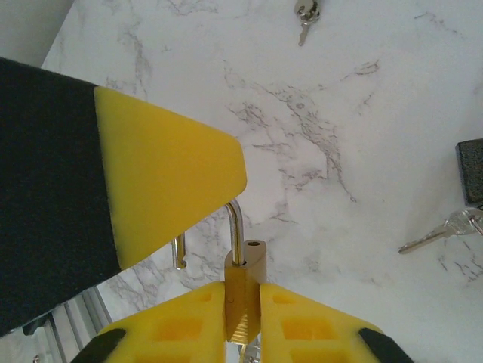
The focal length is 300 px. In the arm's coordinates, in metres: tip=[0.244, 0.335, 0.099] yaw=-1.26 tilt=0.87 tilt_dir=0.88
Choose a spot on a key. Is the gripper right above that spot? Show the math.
Key: pixel (460, 223)
Where the gripper would land: (243, 298)
Gap right in the picture ≈ 0.064 m
Gap up in the picture ≈ 0.029 m
Picture right, in the arm's axes = (cos(yaw), sin(yaw)) = (cos(-1.26), sin(-1.26)) = (0.306, -0.952)
Picture up, in the arm's axes = (-sin(yaw), cos(yaw)) = (0.952, 0.306)
Move = gap right * picture right + gap up * picture up = 0.064 * (0.306, -0.952) + 0.029 * (0.952, 0.306) = (0.047, -0.052) m
Goal = tip + move = (0.244, 0.335) + (0.047, -0.052) = (0.291, 0.283) m
Length of the move = sqrt(0.047^2 + (-0.052)^2) = 0.070 m
Lined up (within 0.02 m)? 0.070 >= 0.02, so no
